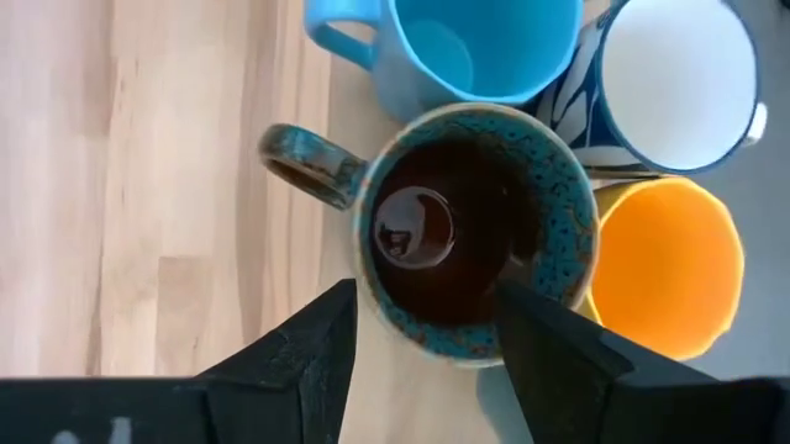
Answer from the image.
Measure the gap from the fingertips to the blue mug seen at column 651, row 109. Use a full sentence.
The separation between the fingertips and the blue mug seen at column 651, row 109 measures 13.6 cm.
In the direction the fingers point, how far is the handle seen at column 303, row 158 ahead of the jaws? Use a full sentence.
Projected onto the approach axis, the distance from the fingertips to the handle seen at column 303, row 158 comes to 5.6 cm.
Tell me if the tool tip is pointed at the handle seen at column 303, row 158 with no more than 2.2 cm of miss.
no
